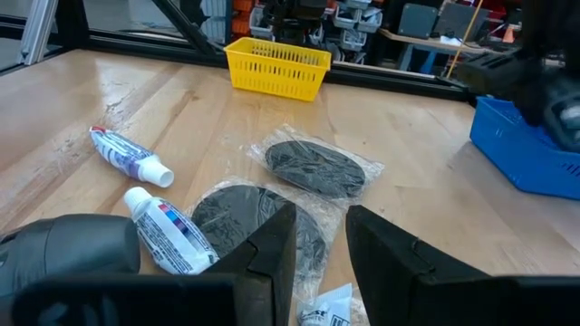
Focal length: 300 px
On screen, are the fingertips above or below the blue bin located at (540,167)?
below
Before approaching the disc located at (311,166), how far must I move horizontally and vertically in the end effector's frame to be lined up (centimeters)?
right by 0.7 cm / down by 4.3 cm
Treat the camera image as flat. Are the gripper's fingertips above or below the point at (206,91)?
below
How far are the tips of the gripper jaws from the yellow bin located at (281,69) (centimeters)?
34.3 cm
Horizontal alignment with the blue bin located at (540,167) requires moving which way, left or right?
right
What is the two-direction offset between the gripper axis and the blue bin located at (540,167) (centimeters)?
right by 23.7 cm / down by 4.9 cm
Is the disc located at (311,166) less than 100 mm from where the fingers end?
nope
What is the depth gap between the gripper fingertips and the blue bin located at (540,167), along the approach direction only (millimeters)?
179 mm
